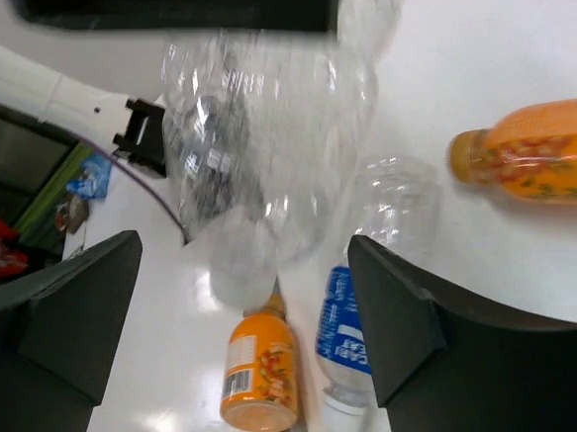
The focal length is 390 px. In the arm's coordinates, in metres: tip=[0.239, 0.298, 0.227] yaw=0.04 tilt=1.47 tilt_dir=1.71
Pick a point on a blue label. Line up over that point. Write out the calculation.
Blue label: at (340, 338)
Where the gripper would land: (452, 332)
Error right in the picture ≈ -0.057 m
Error up in the picture ≈ -0.005 m
Picture right, in the arm's axes = (cos(yaw), sin(yaw)) = (cos(0.04), sin(0.04)) = (0.999, 0.040)
Picture up, in the arm's axes = (-sin(yaw), cos(yaw)) = (-0.040, 0.999)
Move = error right * picture right + error up * picture up = -0.057 * (0.999, 0.040) + (-0.005) * (-0.040, 0.999) = (-0.057, -0.007) m
New position = tip + move = (0.239, 0.298) + (-0.057, -0.007) = (0.182, 0.291) m
Distance to move = sqrt((-0.057)^2 + (-0.007)^2) = 0.057 m
Lined up before the move (within 0.02 m)? 0.057 >= 0.02, so no
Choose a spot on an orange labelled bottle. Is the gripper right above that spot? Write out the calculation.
Orange labelled bottle: at (258, 402)
Where the gripper would land: (452, 332)
Error right in the picture ≈ -0.136 m
Error up in the picture ≈ -0.044 m
Picture right, in the arm's axes = (cos(yaw), sin(yaw)) = (cos(0.04), sin(0.04)) = (0.999, 0.040)
Picture up, in the arm's axes = (-sin(yaw), cos(yaw)) = (-0.040, 0.999)
Move = error right * picture right + error up * picture up = -0.136 * (0.999, 0.040) + (-0.044) * (-0.040, 0.999) = (-0.134, -0.049) m
New position = tip + move = (0.239, 0.298) + (-0.134, -0.049) = (0.105, 0.249) m
Distance to move = sqrt((-0.134)^2 + (-0.049)^2) = 0.143 m
Lined up (within 0.02 m)? 0.143 >= 0.02, so no
